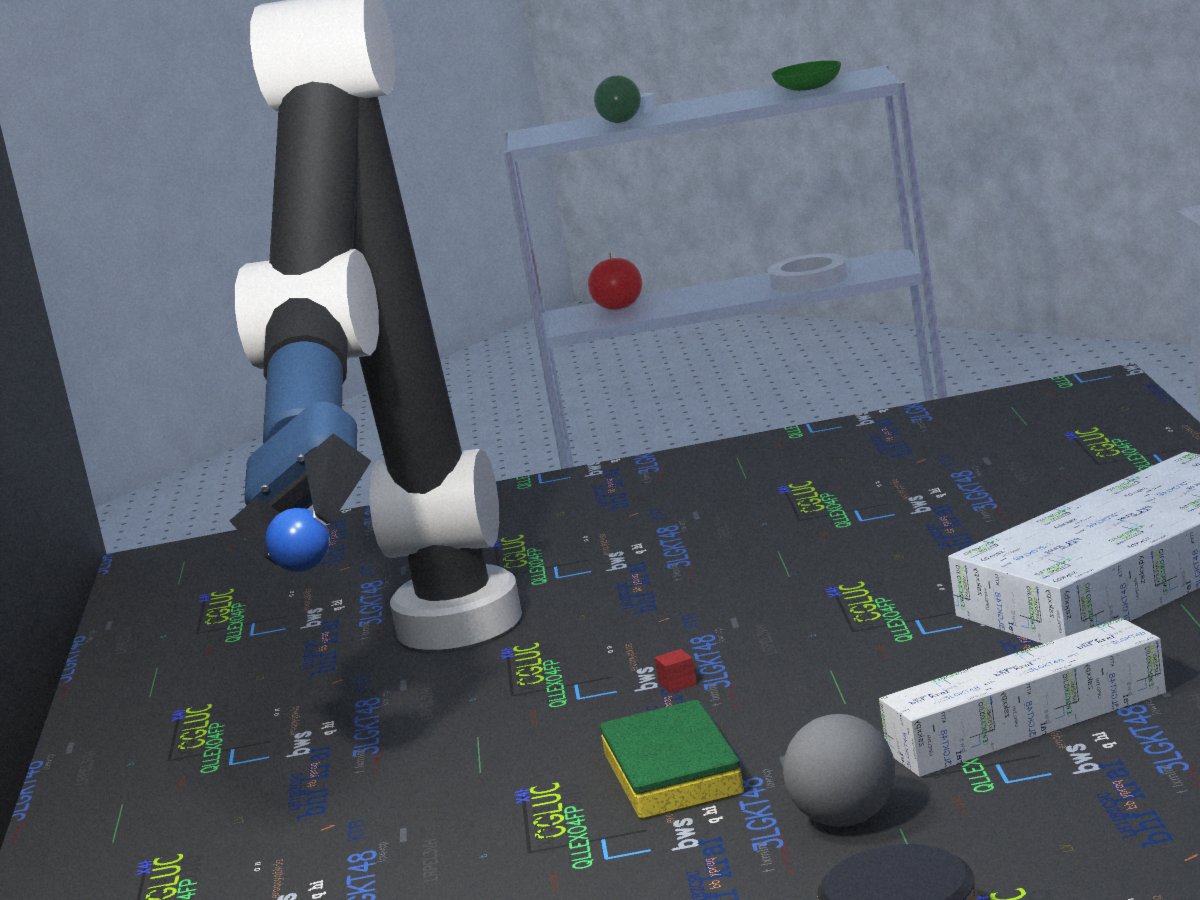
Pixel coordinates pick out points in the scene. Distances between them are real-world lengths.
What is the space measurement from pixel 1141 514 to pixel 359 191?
1.962ft

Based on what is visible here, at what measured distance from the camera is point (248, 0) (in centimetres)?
518.5

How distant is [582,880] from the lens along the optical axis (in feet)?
4.763

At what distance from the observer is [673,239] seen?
5686 millimetres

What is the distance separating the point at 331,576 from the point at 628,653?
0.365 m

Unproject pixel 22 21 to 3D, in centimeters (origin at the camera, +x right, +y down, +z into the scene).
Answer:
(-113.6, -84.3, 479.5)

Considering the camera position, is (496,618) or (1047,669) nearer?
(1047,669)

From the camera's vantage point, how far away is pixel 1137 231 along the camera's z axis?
4.809 m

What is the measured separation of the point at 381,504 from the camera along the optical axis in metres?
1.815

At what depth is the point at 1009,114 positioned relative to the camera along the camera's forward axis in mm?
4923

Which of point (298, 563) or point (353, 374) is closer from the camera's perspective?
point (298, 563)

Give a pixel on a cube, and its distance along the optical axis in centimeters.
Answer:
(675, 671), 168.8 centimeters

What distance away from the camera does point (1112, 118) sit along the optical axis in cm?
476.0

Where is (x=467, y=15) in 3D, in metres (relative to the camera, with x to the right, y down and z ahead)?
(-0.307, -1.005, 5.640)

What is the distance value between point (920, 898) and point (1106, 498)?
0.557 m

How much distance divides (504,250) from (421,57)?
518 millimetres

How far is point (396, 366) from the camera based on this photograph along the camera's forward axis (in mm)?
1765

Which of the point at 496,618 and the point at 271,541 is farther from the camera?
the point at 496,618
